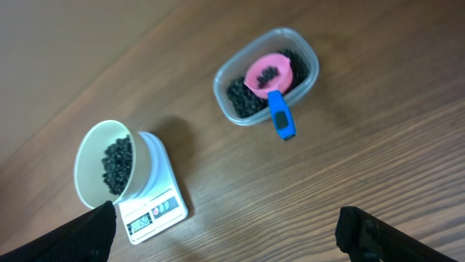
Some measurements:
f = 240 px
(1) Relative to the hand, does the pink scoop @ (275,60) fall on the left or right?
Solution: right
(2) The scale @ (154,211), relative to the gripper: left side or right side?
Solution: left
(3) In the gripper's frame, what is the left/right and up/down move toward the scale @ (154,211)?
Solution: 153mm left and 270mm down
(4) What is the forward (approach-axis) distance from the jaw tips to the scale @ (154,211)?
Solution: 286mm
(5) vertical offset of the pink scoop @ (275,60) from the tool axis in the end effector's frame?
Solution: 15mm up
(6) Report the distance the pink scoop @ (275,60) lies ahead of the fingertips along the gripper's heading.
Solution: 328mm
